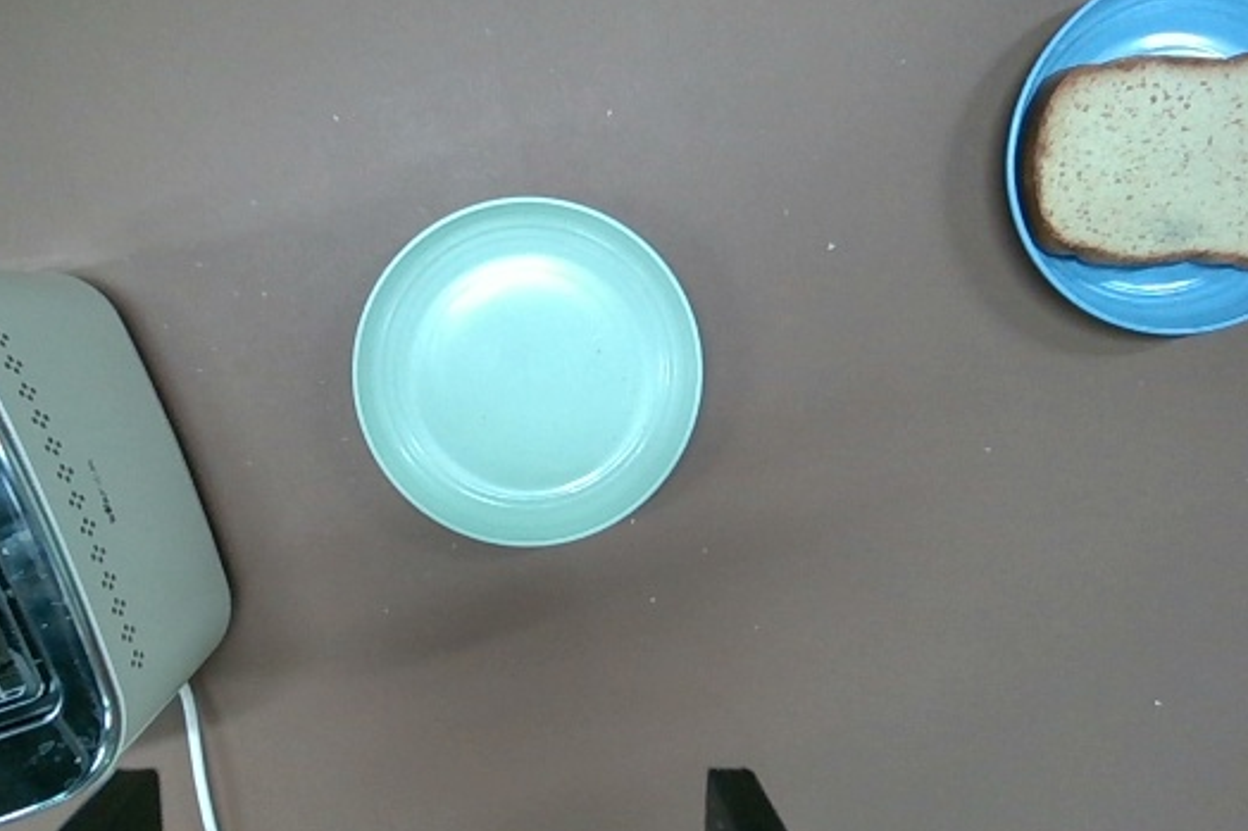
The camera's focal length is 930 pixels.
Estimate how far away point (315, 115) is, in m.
0.529
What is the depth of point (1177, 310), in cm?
51.7
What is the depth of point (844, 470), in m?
0.552
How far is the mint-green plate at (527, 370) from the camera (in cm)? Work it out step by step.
Physical span ≈ 19.8 cm
Opposite edges: (353, 371), (701, 371)
Span in pixels = 701 - 353 = 348 px
Depth = focal length × physical span / span in pixels = 930 × 19.8 / 348 = 52.9 cm
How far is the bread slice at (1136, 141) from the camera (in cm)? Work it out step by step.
Physical span ≈ 10.9 cm
Opposite edges: (1136, 58), (1136, 265)
Span in pixels = 265 - 58 = 207 px
Depth = focal length × physical span / span in pixels = 930 × 10.9 / 207 = 49.0 cm
